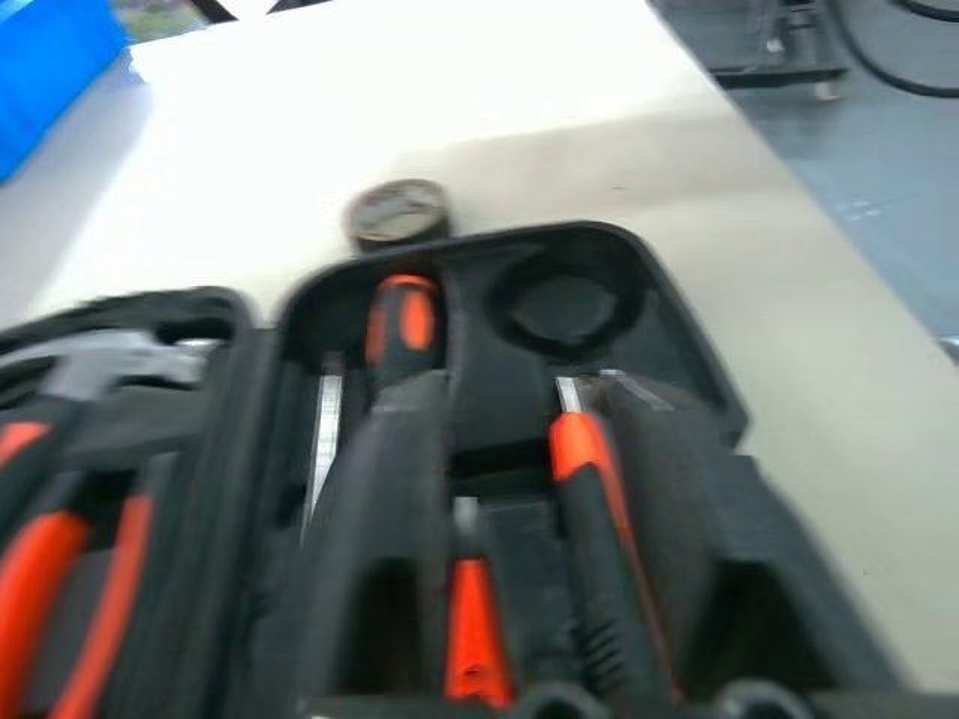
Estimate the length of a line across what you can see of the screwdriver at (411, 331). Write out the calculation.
Real size ≈ 2.7 cm
Edge pixels: (367, 331), (439, 331)
Apparent size = 439 − 367 = 72 px
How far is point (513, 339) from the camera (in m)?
0.199
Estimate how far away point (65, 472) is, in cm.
18.7
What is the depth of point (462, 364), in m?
0.190
